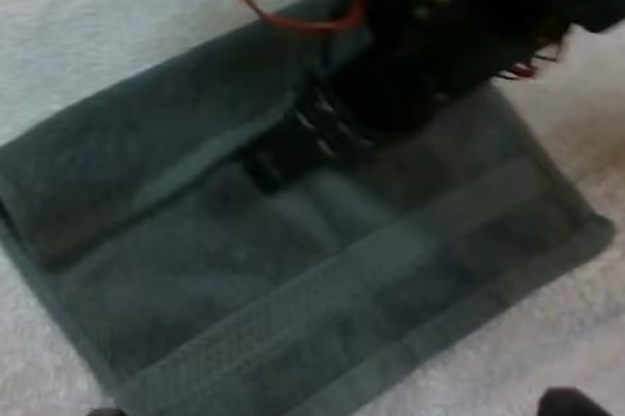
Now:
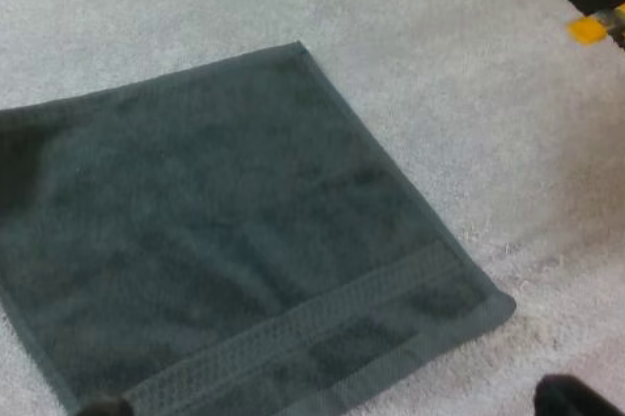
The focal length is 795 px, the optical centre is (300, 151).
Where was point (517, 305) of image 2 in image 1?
[615, 229]
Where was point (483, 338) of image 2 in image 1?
[575, 270]
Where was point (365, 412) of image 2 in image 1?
[441, 365]
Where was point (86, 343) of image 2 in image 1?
[116, 295]
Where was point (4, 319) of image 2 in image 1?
[16, 268]
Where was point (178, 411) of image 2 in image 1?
[228, 374]
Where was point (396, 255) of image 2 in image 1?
[475, 172]
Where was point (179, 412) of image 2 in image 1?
[229, 376]
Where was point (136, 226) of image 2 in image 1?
[165, 146]
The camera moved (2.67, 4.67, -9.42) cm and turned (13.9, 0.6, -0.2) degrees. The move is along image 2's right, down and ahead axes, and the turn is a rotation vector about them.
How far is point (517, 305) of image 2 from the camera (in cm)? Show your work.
Match in image 1: (615, 229)
Lens distortion: small
Without the rotation = (615, 229) rotated by (-13.9, -0.6, 0.2) degrees = (622, 433)
Shift in y = 433 - 305 = 128 px
Pixels from centre = 433 - 151 = 282 px
Depth = (focal length · move down - pixels from centre · move ahead) / shift = (795 · 4.67 - 282 · (-9.42)) / 128 = (3712.65 - (-2656.44)) / 128 = 6369.09 / 128 = 49.8 cm
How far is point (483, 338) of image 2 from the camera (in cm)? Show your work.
Match in image 1: (575, 270)
Lens distortion: small
Without the rotation = (575, 270) rotated by (-13.9, -0.6, 0.2) degrees = (584, 479)
Shift in y = 479 - 338 = 141 px
Pixels from centre = 479 - 151 = 328 px
Depth = (focal length · move down - pixels from centre · move ahead) / shift = (795 · 4.67 - 328 · (-9.42)) / 141 = (3712.65 - (-3089.76)) / 141 = 6802.41 / 141 = 48.2 cm
